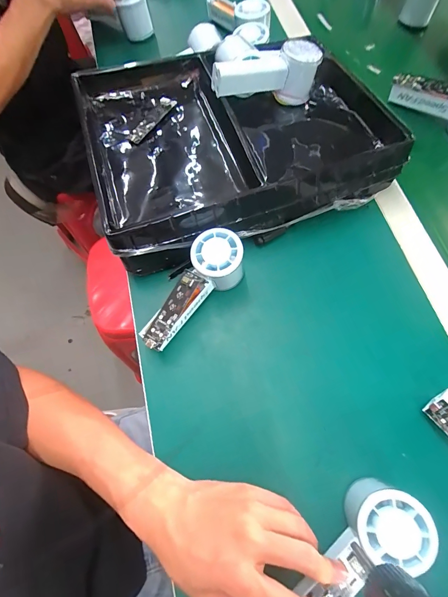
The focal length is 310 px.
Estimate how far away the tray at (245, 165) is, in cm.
42.8
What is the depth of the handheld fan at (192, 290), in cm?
35.7
